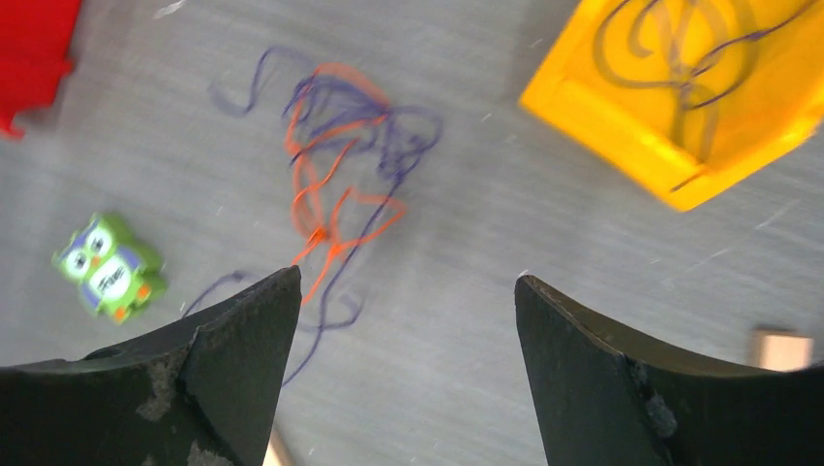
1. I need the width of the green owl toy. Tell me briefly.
Around 7.1 cm, I'd say.
